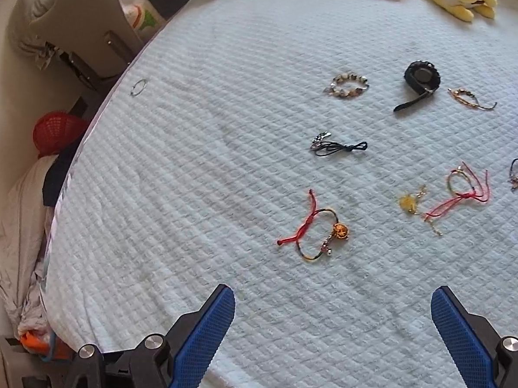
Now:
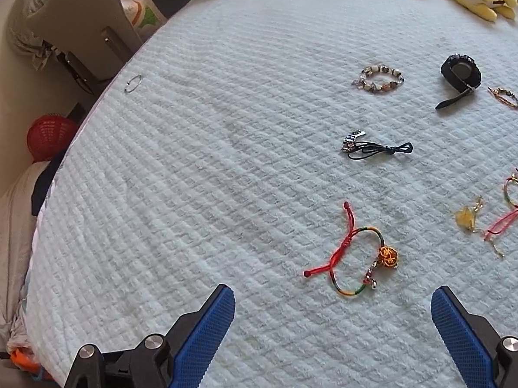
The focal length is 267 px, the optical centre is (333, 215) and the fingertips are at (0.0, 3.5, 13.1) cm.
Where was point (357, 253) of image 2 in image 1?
[317, 228]
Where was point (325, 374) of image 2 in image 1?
[291, 320]
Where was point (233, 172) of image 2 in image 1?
[226, 166]
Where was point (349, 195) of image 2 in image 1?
[314, 184]
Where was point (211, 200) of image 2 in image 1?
[209, 188]
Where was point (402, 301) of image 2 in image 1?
[351, 266]
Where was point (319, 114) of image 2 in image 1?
[294, 118]
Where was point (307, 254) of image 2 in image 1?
[280, 228]
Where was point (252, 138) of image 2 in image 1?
[241, 139]
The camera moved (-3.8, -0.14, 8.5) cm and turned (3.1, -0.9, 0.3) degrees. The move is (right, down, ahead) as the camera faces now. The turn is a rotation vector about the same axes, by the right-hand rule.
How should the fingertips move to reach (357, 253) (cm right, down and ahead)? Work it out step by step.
In image 1: (317, 228)
Lens distortion: small
Without the rotation = (317, 228) rotated by (-3.1, 0.9, -0.3) degrees = (321, 243)
Shift in x = 321 - 357 = -36 px
Pixels from centre = 321 - 333 = -12 px
Depth = (focal length * move right - pixels from centre * move ahead) / shift = (267 * (-3.8) - (-12) * 8.5) / (-36) = (-1014.6 - (-102)) / (-36) = -912.6 / (-36) = 25.4 cm
Right of the camera = (x - centre x) * depth / focal length = (357 - 333) * 25.4 / 267 = 2.3 cm
Down from the camera = (y - centre y) * depth / focal length = (253 - 215) * 25.4 / 267 = 3.6 cm
From the fingertips = (right, down, depth) - fingertips = (2.3, 3.6, 25.4) - (0.0, 3.5, 13.1) = (2.3, 0.1, 12.3) cm
Between the fingers? no
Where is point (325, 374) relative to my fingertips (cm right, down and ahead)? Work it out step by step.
In image 1: (291, 320)
Lens distortion: too large to triangulate
Estimated depth: about 21.1 cm
Right of the camera: about -0.7 cm
Down from the camera: about 14.4 cm
From the fingertips = (right, down, depth) - fingertips = (-0.7, 14.4, 21.1) - (0.0, 3.5, 13.1) = (-0.7, 10.9, 8.0) cm
Between the fingers? no
